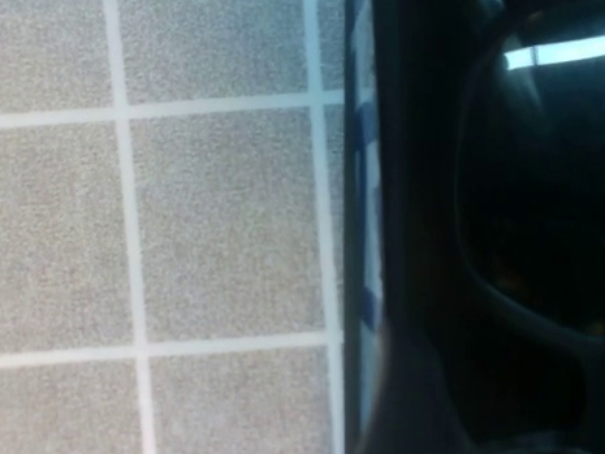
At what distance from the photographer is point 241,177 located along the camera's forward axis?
0.155m

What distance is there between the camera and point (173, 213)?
155 mm

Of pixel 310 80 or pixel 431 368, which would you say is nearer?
pixel 431 368

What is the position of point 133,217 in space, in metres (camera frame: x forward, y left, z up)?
(0.155, 0.034, 0.002)

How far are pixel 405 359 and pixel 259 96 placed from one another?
72 mm

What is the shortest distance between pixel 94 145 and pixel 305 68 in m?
0.044

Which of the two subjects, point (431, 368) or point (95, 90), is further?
point (95, 90)

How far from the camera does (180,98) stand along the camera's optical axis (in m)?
0.154

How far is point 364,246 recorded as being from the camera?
0.156 metres

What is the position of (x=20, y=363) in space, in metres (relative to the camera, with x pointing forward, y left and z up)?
(0.156, 0.057, -0.028)

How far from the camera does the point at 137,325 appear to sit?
15.6cm

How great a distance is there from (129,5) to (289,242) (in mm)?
56

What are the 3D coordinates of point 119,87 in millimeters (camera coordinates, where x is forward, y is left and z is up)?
(154, 36, 28)

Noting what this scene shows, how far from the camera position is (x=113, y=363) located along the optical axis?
0.156m

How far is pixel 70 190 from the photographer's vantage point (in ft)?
0.507

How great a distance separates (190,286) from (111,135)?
0.034m

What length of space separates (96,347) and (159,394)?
1.6 cm

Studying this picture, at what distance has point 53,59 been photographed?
0.503 ft

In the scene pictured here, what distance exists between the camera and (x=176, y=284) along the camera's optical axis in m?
0.156

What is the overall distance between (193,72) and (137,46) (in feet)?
0.040
